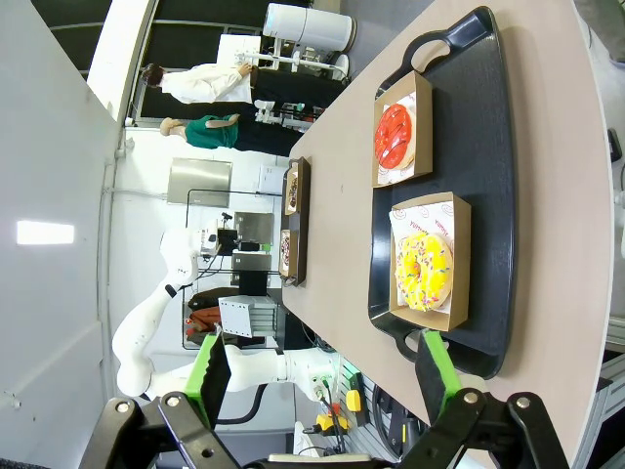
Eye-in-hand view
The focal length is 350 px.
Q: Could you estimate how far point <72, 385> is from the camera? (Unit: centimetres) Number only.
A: 282.7
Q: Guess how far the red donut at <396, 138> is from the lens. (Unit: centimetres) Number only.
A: 45.9
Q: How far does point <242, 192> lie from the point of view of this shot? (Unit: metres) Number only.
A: 4.752
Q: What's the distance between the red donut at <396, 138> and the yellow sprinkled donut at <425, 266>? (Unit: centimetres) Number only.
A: 18.5
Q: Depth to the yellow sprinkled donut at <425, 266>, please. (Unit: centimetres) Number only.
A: 38.6
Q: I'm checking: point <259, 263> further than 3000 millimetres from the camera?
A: Yes.
